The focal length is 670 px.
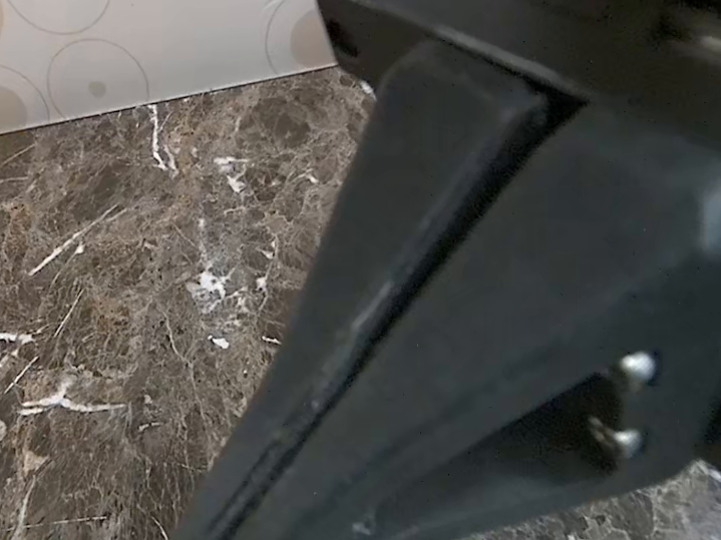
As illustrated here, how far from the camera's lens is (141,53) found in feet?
2.01

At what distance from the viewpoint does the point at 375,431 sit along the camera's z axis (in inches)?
3.38

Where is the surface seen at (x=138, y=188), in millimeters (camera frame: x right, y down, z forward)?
(-171, -59, 497)

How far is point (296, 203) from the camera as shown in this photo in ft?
1.54

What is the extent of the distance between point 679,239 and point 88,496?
33.6cm

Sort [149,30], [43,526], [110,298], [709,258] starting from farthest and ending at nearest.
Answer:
[149,30]
[110,298]
[43,526]
[709,258]

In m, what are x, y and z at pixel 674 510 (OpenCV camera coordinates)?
(0.123, 0.095, 0.335)

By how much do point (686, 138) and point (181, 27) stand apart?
0.59 meters

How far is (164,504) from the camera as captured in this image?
33.6cm

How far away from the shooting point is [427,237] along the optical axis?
0.300 ft

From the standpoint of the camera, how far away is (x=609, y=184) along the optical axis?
0.08 metres

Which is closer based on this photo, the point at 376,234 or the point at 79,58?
the point at 376,234

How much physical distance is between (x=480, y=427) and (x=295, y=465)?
23mm

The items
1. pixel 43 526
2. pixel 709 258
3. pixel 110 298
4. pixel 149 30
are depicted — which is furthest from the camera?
pixel 149 30

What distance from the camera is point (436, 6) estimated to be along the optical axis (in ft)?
0.34

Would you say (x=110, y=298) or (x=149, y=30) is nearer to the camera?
(x=110, y=298)

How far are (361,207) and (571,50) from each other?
0.03 m

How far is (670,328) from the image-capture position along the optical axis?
86 millimetres

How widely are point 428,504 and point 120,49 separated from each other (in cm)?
59.6

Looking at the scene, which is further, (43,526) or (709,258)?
(43,526)

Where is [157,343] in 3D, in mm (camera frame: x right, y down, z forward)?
(-126, 43, 402)

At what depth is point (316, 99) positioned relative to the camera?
21.29 inches
